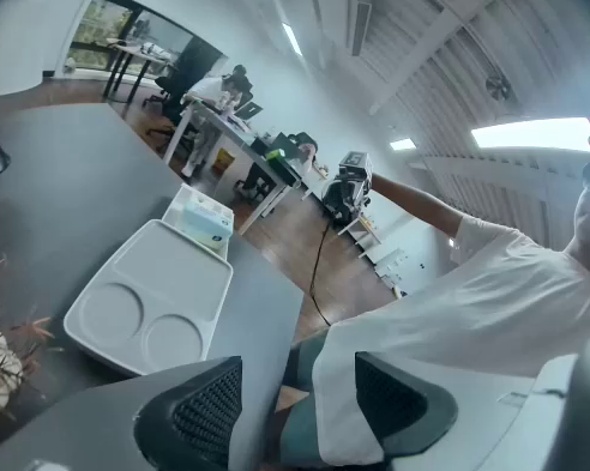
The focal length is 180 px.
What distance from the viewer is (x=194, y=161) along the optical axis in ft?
5.74

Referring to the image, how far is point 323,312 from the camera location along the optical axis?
190.4cm

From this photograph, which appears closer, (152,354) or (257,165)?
(152,354)

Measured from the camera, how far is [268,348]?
39.6cm

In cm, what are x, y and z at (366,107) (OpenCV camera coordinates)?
(161.0, -299.5, 365.7)

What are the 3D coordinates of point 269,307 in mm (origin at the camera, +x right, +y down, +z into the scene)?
(-76, 208, 494)

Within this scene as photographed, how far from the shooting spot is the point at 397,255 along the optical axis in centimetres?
459.1

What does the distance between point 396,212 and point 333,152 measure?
2.20m

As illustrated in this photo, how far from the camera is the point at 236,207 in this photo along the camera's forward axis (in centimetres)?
207.4

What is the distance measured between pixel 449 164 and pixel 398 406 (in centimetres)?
443.7

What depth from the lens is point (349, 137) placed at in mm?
3976

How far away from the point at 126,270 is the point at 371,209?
15.824 feet

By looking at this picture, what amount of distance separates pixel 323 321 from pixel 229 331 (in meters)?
1.68

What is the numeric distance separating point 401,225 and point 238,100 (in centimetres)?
459.0

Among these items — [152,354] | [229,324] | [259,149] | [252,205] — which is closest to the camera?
[152,354]

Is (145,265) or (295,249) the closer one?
(145,265)

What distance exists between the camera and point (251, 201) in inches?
94.50

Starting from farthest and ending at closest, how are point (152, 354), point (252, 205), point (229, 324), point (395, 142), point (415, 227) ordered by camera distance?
point (415, 227), point (395, 142), point (252, 205), point (229, 324), point (152, 354)

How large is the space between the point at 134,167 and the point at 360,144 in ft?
14.86

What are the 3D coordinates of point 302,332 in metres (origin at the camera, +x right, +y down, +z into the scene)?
(0.073, 0.884, 1.495)

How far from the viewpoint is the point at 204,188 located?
73.49 inches

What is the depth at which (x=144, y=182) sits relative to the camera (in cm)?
43.7
